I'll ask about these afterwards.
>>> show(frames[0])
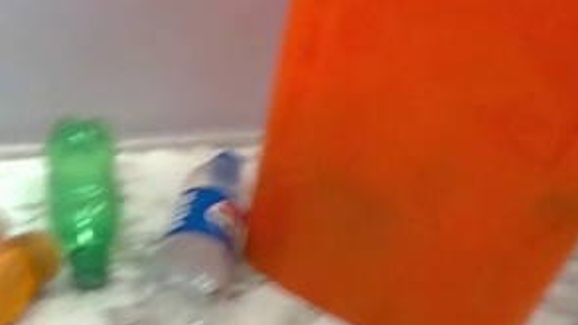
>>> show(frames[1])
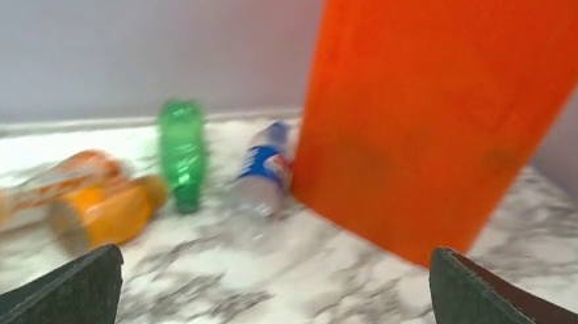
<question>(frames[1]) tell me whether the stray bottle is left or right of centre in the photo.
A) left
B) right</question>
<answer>A</answer>
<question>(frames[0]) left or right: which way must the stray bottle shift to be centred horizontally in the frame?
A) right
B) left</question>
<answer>A</answer>
